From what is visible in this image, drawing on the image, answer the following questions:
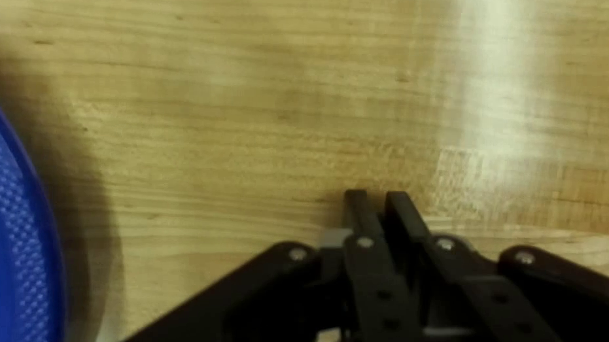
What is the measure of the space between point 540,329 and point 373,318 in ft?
0.100

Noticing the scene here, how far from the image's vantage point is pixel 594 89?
0.597ft

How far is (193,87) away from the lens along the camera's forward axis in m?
0.168

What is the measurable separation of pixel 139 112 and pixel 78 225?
0.047m

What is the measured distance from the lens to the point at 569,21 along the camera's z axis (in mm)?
178

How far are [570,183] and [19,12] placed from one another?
0.208 m

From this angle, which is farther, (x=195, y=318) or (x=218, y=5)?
(x=218, y=5)

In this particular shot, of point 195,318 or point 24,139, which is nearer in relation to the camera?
point 195,318

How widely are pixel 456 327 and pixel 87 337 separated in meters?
0.137

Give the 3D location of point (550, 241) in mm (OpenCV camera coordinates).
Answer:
(95, 27, 187)

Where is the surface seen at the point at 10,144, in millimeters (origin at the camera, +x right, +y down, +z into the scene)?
(-88, -8, 142)

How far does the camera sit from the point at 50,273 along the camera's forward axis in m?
0.148

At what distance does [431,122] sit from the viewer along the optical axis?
0.178 metres

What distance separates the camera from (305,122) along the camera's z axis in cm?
17.3

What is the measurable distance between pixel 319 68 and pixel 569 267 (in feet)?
0.327

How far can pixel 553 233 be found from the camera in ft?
0.614

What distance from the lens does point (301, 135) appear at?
174mm

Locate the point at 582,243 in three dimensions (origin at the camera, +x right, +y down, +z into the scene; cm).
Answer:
(10.8, 2.8, 18.9)

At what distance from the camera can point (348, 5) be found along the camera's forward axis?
0.558 feet

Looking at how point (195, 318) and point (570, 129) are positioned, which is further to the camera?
point (570, 129)

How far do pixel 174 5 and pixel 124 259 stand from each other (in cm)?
9.2
